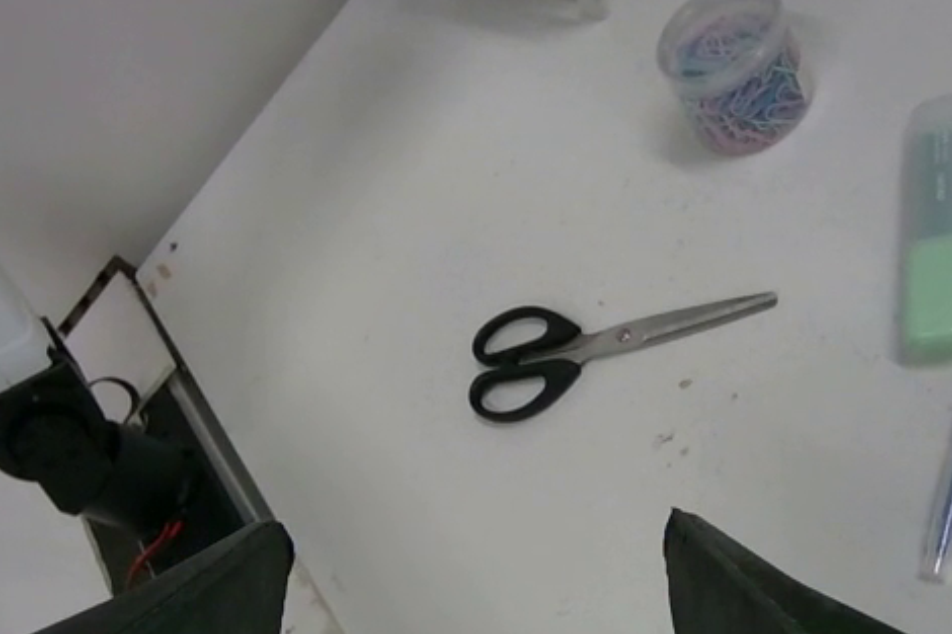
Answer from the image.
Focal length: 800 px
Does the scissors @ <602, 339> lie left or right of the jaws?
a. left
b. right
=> b. right
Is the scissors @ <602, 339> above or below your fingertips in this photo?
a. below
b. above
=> b. above
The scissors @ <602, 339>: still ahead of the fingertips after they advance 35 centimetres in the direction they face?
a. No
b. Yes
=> a. No
